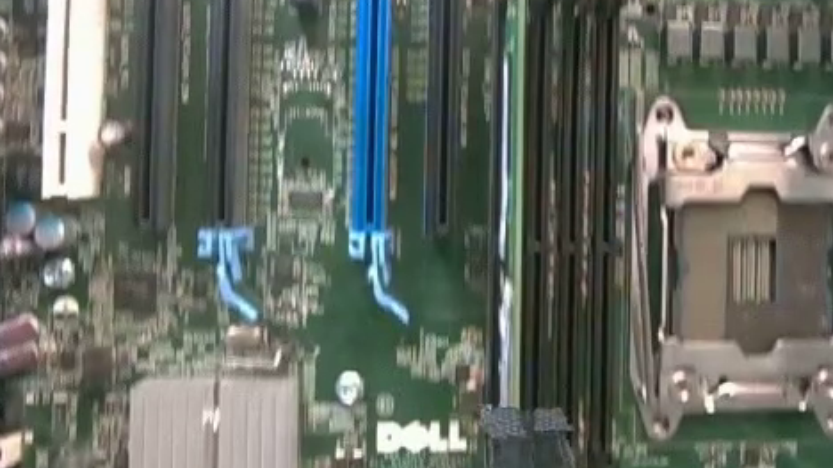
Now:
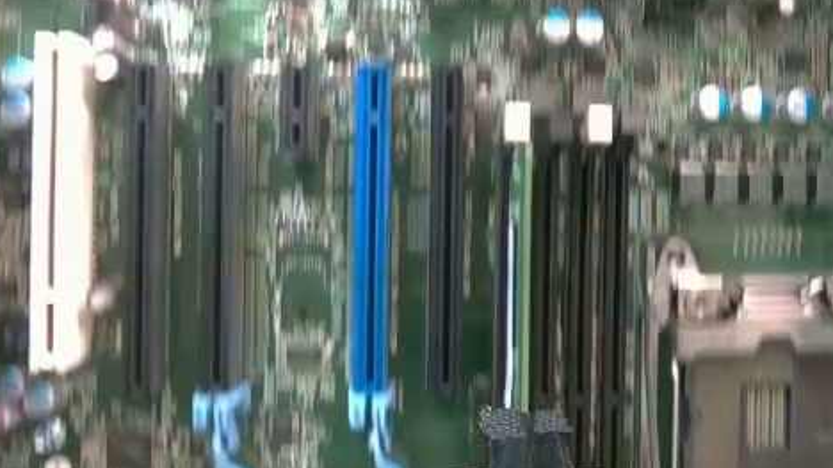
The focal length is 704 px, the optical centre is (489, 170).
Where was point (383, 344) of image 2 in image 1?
[382, 188]
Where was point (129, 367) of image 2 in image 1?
[136, 205]
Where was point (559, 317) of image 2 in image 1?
[553, 166]
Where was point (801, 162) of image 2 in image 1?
[784, 25]
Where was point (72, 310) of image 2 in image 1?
[83, 145]
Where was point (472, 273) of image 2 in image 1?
[469, 125]
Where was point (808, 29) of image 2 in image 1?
out of view
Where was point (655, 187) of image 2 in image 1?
[645, 47]
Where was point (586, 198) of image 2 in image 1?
[578, 52]
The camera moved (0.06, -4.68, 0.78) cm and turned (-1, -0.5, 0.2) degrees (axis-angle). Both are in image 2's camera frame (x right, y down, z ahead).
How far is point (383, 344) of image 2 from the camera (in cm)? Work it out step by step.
Same point in image 1: (382, 188)
Lens distortion: small
Without the rotation = (382, 188) rotated by (1, 0.5, -0.2) degrees = (388, 176)
Shift in y = 176 - 344 = -168 px
Pixels from centre = 176 - 170 = 6 px
Depth = (focal length * move down - pixels from centre * move ahead) / shift = (704 * (-4.68) - 6 * 0.78) / (-168) = (-3294.72 - 4.68) / (-168) = -3299.4 / (-168) = 19.6 cm
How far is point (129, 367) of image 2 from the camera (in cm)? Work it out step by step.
Same point in image 1: (136, 205)
Lens distortion: small
Without the rotation = (136, 205) rotated by (1, 0.5, -0.2) degrees = (144, 194)
Shift in y = 194 - 367 = -173 px
Pixels from centre = 194 - 170 = 24 px
Depth = (focal length * move down - pixels from centre * move ahead) / shift = (704 * (-4.68) - 24 * 0.78) / (-173) = (-3294.72 - 18.72) / (-173) = -3313.44 / (-173) = 19.2 cm
